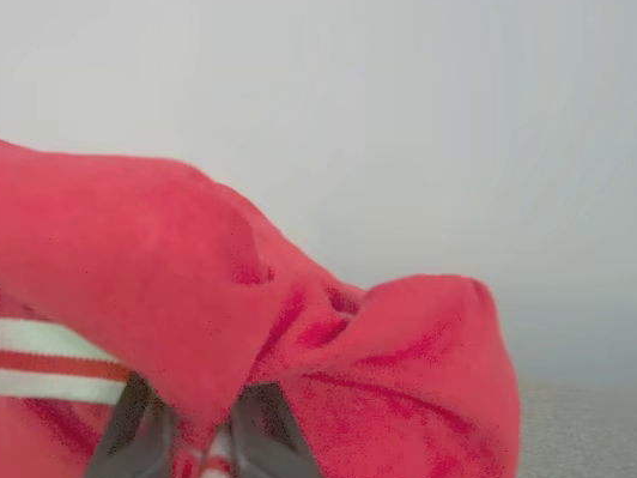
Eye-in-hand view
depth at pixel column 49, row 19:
43.2 cm
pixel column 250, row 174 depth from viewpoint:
53.6 cm
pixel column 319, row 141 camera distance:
51.4 cm
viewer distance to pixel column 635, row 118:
50.2 cm
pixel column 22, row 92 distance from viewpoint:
47.4 cm
